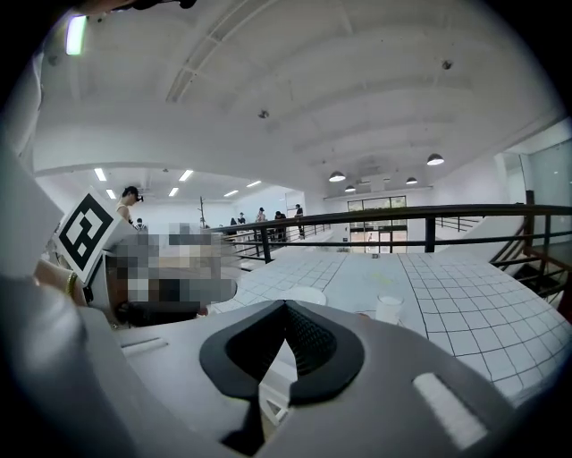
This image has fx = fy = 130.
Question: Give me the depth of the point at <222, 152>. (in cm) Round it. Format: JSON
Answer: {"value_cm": 231}

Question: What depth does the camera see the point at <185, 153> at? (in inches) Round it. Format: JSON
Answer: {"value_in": 70}

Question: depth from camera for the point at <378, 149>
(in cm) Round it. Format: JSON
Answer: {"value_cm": 351}

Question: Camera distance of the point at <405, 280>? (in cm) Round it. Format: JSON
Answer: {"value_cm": 38}

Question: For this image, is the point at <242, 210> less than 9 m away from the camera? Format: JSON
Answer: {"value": true}

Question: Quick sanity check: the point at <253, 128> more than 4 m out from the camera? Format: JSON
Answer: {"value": false}

